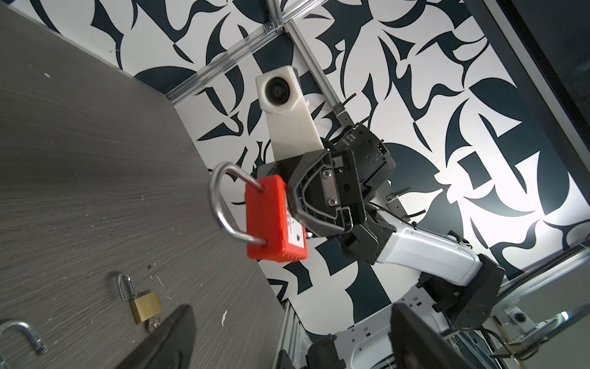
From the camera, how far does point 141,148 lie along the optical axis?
1.534ft

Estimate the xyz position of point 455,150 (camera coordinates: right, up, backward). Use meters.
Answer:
(0.490, 0.097, -0.737)

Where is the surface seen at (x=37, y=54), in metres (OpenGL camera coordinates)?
(-0.388, 0.182, -0.346)

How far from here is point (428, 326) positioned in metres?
0.08

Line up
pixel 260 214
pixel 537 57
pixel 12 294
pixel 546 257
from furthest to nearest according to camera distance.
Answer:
pixel 537 57, pixel 546 257, pixel 12 294, pixel 260 214

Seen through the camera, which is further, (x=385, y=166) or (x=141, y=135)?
(x=141, y=135)

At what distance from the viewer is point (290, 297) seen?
0.78 m

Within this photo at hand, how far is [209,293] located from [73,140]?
311 millimetres

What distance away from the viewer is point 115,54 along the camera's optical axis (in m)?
0.55

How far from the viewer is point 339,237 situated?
0.955 feet

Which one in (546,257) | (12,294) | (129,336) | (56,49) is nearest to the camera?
(12,294)

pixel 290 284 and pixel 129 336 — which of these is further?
pixel 290 284

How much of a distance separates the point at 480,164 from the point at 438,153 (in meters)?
0.12

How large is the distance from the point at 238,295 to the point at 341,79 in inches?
25.79

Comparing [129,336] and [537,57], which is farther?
[537,57]

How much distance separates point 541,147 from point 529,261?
32.0 cm

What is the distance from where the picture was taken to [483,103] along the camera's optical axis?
2.391 feet

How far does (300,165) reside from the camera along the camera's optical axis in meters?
0.18

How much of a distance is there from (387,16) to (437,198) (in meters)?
0.56

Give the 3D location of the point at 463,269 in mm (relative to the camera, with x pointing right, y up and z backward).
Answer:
(252, -119, -361)

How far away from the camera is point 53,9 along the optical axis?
41.2 cm

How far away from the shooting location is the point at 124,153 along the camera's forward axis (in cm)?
41.4

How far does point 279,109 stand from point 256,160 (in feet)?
1.96
